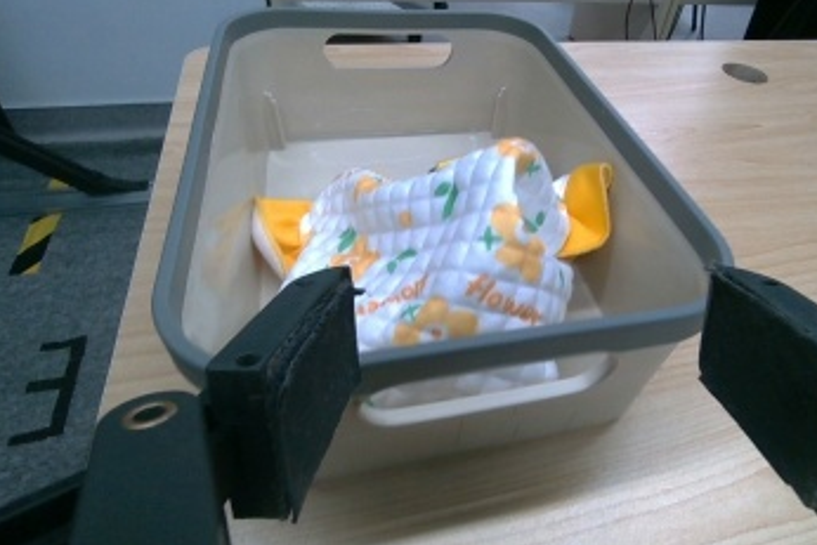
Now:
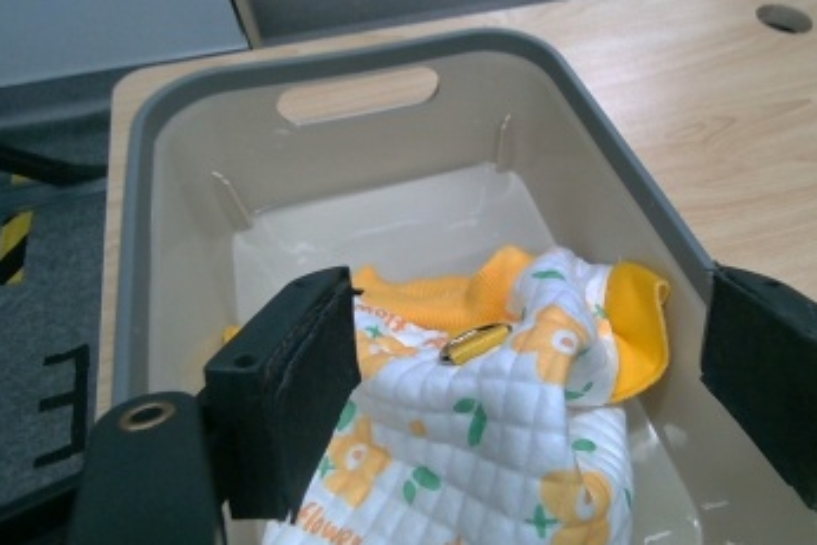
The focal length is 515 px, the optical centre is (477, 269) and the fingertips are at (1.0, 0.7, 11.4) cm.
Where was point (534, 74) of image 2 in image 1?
[528, 50]
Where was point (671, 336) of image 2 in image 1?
[613, 212]
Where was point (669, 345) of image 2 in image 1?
[610, 219]
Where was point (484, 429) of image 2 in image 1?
[455, 201]
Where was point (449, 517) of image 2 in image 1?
[422, 266]
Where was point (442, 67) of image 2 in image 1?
[456, 39]
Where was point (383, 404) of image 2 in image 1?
[380, 207]
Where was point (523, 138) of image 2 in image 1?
[514, 105]
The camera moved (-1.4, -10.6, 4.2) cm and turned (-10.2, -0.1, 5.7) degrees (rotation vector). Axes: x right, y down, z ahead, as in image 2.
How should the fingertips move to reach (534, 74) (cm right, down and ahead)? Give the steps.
Same point in image 1: (528, 50)
Lens distortion: small
Corrected for the turn = (528, 50) rotated by (10.2, 0.1, -5.7) degrees = (505, -73)
Parallax in y = -73 - 74 = -147 px
Pixels from centre = -73 - 269 = -342 px
Depth = (focal length * move down - pixels from centre * move ahead) / parallax = (515 * (-10.6) - (-342) * 4.2) / (-147) = (-5459 - (-1436.4)) / (-147) = -4022.6 / (-147) = 27.4 cm
Right of the camera = (x - centre x) * depth / focal length = (534 - 477) * 27.4 / 515 = 3.0 cm
Down from the camera = (y - centre y) * depth / focal length = (74 - 269) * 27.4 / 515 = -10.4 cm
From the fingertips = (right, down, depth) - fingertips = (3.0, -10.4, 27.4) - (1.0, 0.7, 11.4) = (2.0, -11.1, 16.0) cm
Is that point where the fingertips would close? no
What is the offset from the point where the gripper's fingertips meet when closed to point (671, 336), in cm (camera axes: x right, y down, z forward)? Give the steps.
Same point in image 1: (613, 212)
Lens distortion: small
Corrected for the turn = (613, 212) rotated by (10.2, 0.1, -5.7) degrees = (608, 102)
Parallax in y = 102 - 336 = -234 px
Pixels from centre = 102 - 269 = -167 px
Depth = (focal length * move down - pixels from centre * move ahead) / parallax = (515 * (-10.6) - (-167) * 4.2) / (-234) = (-5459 - (-701.4)) / (-234) = -4757.6 / (-234) = 20.3 cm
Right of the camera = (x - centre x) * depth / focal length = (671 - 477) * 20.3 / 515 = 7.6 cm
Down from the camera = (y - centre y) * depth / focal length = (336 - 269) * 20.3 / 515 = 2.6 cm
From the fingertips = (right, down, depth) - fingertips = (7.6, 2.6, 20.3) - (1.0, 0.7, 11.4) = (6.6, 1.9, 8.9) cm
Is that point where the fingertips would close? no
